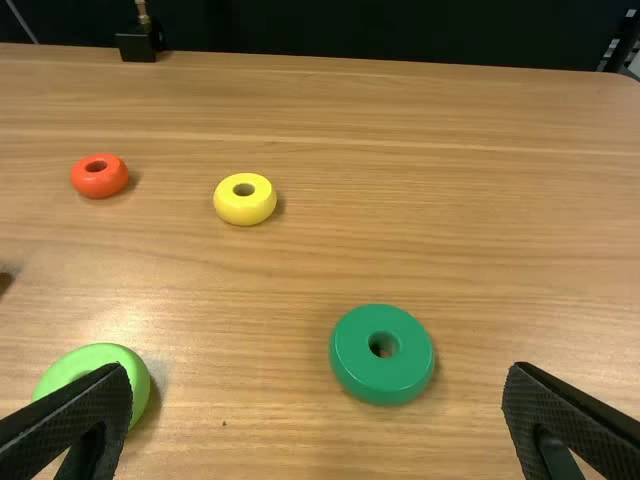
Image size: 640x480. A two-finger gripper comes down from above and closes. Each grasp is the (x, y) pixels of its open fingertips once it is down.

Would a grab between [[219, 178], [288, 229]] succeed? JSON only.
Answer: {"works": true}

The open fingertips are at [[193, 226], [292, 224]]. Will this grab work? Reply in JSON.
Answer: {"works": false, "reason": "slips"}

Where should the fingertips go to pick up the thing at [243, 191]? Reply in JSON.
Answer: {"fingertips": [[202, 209], [289, 201]]}

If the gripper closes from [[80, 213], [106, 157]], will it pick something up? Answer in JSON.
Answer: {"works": true}

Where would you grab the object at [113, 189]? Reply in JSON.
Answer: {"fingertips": [[61, 195], [142, 171]]}

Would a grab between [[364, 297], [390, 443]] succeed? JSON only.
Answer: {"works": true}

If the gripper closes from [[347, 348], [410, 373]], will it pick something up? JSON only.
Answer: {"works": false, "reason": "too_narrow"}

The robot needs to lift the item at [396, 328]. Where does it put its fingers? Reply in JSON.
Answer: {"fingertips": [[313, 336], [448, 386]]}

